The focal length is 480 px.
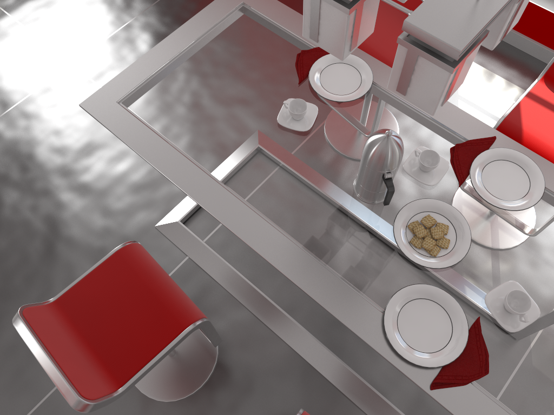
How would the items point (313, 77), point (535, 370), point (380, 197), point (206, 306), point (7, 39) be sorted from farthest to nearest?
point (7, 39)
point (206, 306)
point (313, 77)
point (380, 197)
point (535, 370)

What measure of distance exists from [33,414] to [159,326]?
41.5 inches

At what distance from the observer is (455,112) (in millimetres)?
1550

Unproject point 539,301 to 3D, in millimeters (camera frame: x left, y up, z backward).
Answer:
(-692, -249, -1267)

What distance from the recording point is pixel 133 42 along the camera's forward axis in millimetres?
3095

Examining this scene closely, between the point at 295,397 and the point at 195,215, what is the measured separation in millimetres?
1033

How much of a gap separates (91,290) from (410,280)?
1.02 meters

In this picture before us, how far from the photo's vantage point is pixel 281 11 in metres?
1.78

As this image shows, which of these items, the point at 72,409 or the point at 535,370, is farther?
the point at 72,409

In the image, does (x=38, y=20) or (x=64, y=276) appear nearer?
(x=64, y=276)

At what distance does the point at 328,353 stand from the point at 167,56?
55.6 inches

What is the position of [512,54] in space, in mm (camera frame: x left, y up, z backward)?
(-1450, 943, -2960)

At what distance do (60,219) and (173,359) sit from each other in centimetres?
99

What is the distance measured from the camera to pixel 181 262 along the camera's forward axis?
7.91ft

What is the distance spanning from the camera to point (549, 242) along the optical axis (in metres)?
1.34

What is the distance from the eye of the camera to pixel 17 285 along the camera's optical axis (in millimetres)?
2382

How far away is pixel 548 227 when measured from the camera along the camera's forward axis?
1.36m

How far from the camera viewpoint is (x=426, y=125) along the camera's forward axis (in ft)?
5.02

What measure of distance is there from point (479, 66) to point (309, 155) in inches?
76.9

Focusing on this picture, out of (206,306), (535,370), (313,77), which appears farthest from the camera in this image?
(206,306)

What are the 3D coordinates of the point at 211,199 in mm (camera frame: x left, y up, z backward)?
(196, 23, -1431)

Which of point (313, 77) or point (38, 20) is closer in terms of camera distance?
point (313, 77)

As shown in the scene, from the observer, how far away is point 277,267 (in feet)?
4.37
